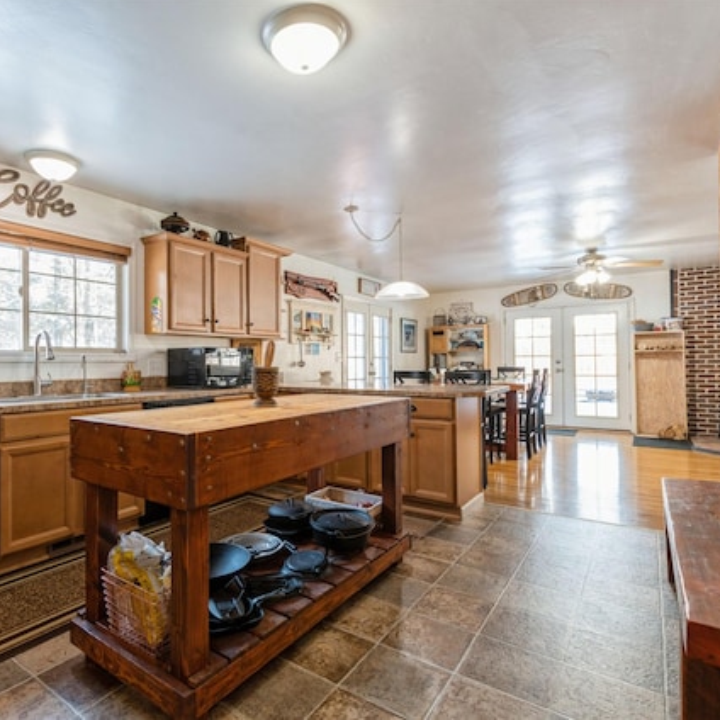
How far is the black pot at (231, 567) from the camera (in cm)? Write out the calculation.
Edges: (219, 541), (219, 588)
Actual size ≈ 19.2 cm
Apparent size = 588 - 541 = 47 px
Focal length ≈ 480 px
Depth = focal length * actual size / apparent size = 480 * 19.2 / 47 = 196.1 cm
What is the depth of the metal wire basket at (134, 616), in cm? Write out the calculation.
Edges: (103, 569), (159, 652)
Actual size ≈ 33.7 cm
Apparent size = sqrt((159 - 103)^2 + (652 - 569)^2) = 100 px
Depth = focal length * actual size / apparent size = 480 * 33.7 / 100 = 161.8 cm
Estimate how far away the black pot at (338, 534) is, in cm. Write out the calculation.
Edges: (310, 526), (374, 526)
Actual size ≈ 31.1 cm
Apparent size = 374 - 310 = 64 px
Depth = focal length * actual size / apparent size = 480 * 31.1 / 64 = 233.2 cm
